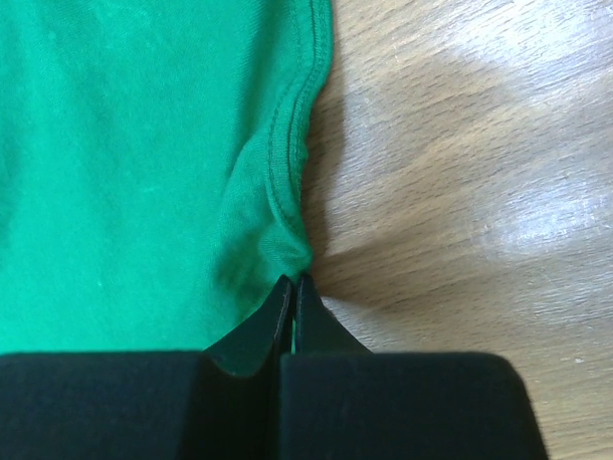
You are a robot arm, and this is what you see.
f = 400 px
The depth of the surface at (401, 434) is 29 millimetres.
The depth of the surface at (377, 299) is 145 millimetres.
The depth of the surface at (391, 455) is 28 millimetres.
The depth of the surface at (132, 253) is 177 millimetres.
